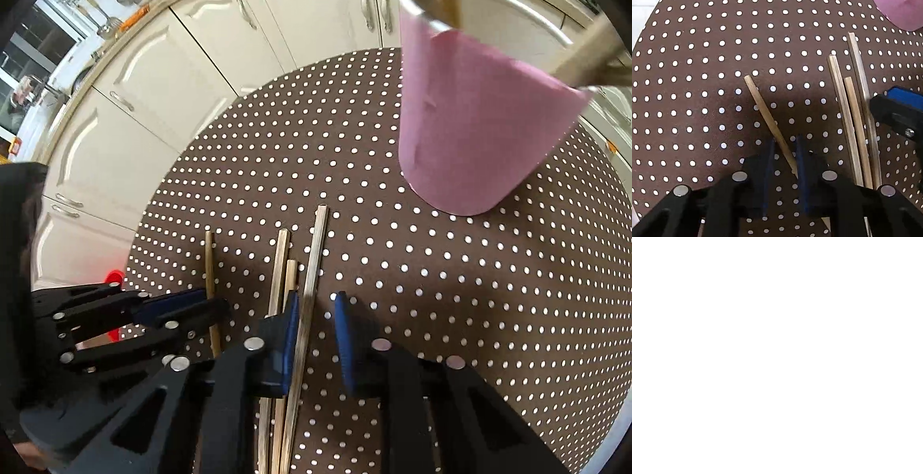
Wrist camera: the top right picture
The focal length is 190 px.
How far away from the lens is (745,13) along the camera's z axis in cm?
12.3

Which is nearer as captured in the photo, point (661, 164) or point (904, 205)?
point (904, 205)

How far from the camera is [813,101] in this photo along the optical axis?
0.130 meters

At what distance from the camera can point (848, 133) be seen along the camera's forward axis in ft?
0.431

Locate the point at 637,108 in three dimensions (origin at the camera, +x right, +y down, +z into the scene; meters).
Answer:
(-0.103, -0.003, 0.113)

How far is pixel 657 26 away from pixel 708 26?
4.5cm

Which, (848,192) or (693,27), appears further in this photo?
(693,27)

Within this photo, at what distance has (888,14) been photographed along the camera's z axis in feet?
0.444

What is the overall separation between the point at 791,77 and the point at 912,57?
0.406 ft

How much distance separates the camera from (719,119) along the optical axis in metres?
0.122

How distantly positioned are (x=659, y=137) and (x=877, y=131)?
0.163m

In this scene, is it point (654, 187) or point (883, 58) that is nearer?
point (654, 187)

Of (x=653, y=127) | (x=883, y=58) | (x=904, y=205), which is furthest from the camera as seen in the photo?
(x=883, y=58)

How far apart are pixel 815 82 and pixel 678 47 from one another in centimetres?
10.3

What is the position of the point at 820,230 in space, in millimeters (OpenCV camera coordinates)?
(33, 91, 131)

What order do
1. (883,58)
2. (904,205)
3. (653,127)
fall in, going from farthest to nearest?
(883,58) → (653,127) → (904,205)

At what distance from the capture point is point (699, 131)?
12.0 centimetres

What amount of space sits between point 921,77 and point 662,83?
226 millimetres

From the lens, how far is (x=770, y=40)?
12.7cm

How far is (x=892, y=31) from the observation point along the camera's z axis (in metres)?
0.141

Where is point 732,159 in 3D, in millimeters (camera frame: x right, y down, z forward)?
(-30, 28, 123)

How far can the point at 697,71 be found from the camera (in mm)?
119

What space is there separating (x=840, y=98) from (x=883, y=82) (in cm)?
4.7
